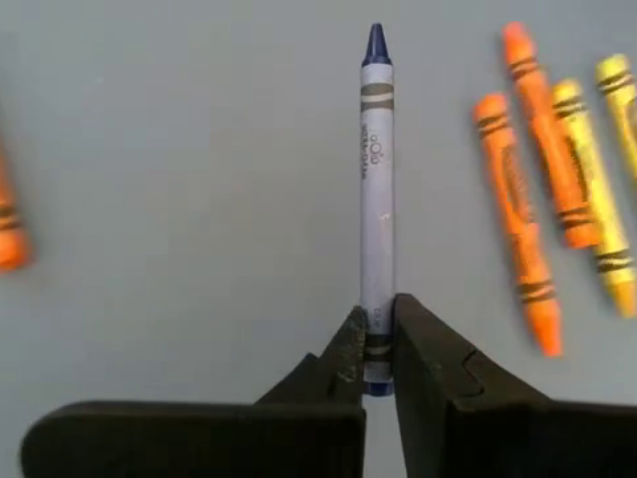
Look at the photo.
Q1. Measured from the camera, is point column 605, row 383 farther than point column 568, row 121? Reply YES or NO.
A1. NO

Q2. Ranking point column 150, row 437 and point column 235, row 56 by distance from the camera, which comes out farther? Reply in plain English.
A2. Of point column 150, row 437 and point column 235, row 56, the camera is farther from point column 235, row 56.

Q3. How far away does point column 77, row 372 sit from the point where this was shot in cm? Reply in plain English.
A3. Measured from the camera, point column 77, row 372 is 10.6 centimetres away.

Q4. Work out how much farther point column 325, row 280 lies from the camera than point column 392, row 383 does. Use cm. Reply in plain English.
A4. The depth gap between point column 392, row 383 and the farther point column 325, row 280 is 4.4 centimetres.

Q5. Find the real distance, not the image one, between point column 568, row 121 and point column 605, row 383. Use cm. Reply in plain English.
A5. The direct distance between point column 568, row 121 and point column 605, row 383 works out to 9.9 centimetres.

